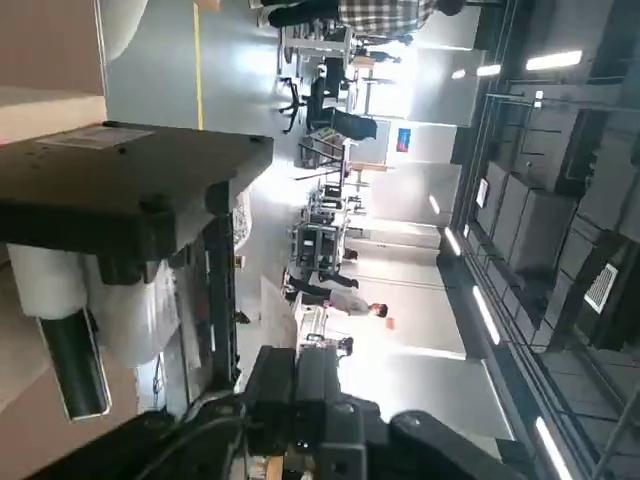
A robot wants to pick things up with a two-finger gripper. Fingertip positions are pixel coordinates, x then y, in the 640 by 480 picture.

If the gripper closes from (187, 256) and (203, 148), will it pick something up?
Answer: Yes

